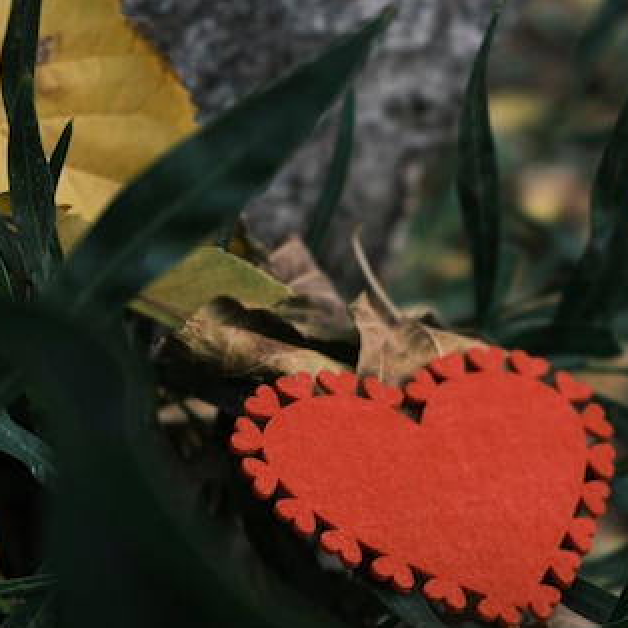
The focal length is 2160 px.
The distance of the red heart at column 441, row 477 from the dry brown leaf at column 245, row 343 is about 5.0 cm.
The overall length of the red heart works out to 7.9 cm.
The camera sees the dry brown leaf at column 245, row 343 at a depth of 45.7 cm.
